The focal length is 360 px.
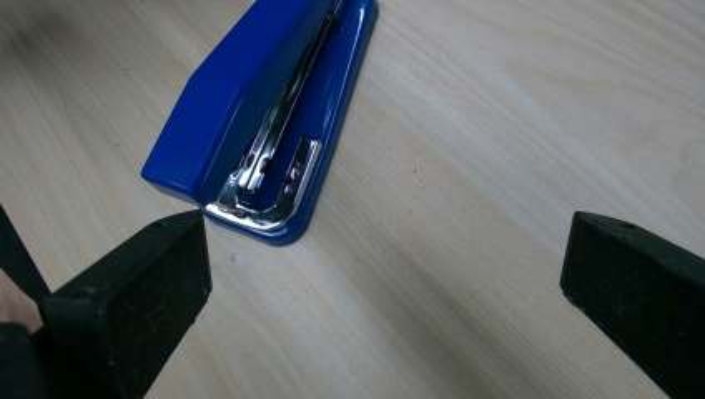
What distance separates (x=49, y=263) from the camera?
0.19 meters

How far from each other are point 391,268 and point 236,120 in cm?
8.6

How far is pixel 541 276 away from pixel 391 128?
9.0cm

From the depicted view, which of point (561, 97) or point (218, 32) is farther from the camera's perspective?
point (218, 32)

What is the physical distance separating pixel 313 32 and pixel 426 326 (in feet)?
0.43

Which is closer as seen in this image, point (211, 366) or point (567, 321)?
point (567, 321)

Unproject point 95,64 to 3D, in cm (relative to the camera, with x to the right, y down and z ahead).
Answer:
(-15.5, -8.3, 21.7)

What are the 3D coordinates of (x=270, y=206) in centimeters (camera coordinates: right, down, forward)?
(-3.7, 0.3, 16.3)

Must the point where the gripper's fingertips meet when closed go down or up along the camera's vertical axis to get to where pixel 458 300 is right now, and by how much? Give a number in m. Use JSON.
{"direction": "down", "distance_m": 0.033}

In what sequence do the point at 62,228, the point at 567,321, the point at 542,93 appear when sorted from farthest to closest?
1. the point at 62,228
2. the point at 542,93
3. the point at 567,321

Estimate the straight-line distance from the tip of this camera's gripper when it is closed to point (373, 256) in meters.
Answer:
0.05

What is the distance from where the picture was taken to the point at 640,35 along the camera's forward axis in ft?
0.51

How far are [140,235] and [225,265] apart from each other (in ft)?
0.32

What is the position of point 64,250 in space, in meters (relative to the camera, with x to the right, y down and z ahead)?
(-0.154, 0.027, 0.192)

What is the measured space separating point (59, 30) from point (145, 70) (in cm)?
7.8

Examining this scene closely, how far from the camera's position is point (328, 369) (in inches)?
5.99

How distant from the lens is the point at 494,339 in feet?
0.47

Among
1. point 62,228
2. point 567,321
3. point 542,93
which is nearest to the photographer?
point 567,321

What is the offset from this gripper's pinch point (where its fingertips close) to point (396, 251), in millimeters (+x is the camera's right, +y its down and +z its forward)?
(11, 14, 45)

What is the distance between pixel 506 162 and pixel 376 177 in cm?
5.7

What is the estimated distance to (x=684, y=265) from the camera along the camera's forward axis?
6.4 centimetres

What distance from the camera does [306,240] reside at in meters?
0.17

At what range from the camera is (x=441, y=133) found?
6.48 inches

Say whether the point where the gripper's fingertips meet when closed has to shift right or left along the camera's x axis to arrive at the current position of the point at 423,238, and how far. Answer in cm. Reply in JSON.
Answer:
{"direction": "right", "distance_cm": 2.2}

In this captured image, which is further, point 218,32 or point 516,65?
point 218,32

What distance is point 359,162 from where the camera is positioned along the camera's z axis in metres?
0.17

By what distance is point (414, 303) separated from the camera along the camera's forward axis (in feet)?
0.49
